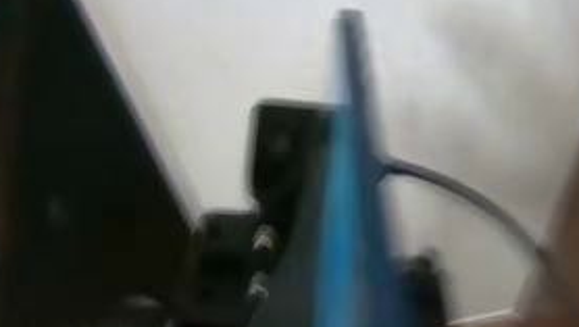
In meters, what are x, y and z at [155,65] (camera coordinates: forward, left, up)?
(0.486, 0.088, 0.067)

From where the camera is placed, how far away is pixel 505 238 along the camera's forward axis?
29.34 inches

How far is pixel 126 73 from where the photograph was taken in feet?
1.615

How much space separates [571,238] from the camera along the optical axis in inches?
28.08

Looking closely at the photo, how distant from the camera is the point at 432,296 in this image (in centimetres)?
27.7

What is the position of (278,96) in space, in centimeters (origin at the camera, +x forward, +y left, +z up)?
(52.1, 0.7, 5.1)

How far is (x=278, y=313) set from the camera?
227mm

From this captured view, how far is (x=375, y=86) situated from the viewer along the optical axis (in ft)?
1.701

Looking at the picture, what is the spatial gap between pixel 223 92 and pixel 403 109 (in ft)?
0.463

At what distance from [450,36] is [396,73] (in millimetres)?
53

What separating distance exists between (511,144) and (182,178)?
290 millimetres

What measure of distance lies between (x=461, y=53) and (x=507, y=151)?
0.152 meters

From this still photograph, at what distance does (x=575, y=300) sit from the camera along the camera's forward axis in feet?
2.408

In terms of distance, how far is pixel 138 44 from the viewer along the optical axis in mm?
468

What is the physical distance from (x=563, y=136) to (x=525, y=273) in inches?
11.60

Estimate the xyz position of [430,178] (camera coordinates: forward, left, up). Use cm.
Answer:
(62.9, -13.3, -1.4)

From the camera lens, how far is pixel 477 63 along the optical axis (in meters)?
0.501

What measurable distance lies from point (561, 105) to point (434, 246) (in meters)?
0.249
